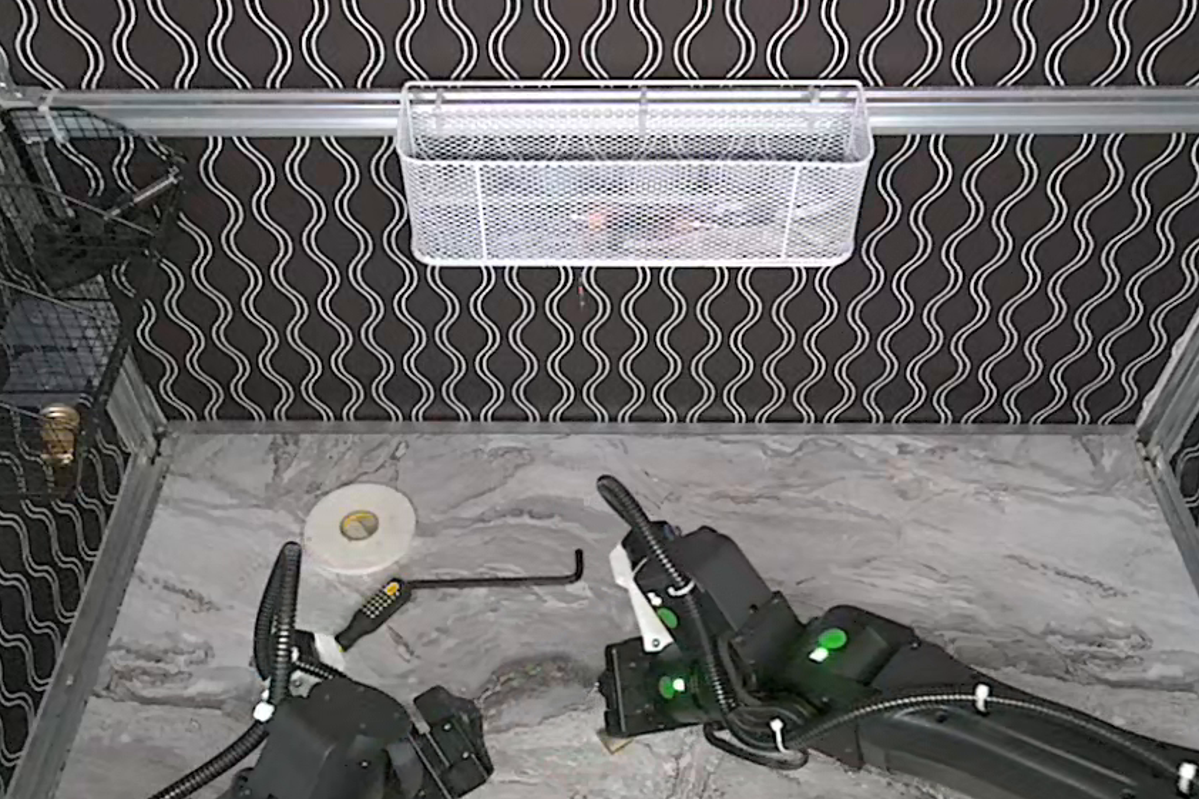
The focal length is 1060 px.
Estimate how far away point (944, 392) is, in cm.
122.3
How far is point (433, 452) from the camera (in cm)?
120.2
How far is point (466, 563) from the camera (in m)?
1.103
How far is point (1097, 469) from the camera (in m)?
1.192
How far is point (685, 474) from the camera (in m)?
1.182
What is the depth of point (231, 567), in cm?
109.8
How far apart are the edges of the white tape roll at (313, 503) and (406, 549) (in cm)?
11.7
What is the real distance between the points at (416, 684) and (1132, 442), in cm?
86.2
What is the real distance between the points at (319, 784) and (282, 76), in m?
0.706
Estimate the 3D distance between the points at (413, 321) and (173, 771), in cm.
52.6
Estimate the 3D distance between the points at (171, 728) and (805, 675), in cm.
65.2
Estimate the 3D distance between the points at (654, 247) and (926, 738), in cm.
53.3
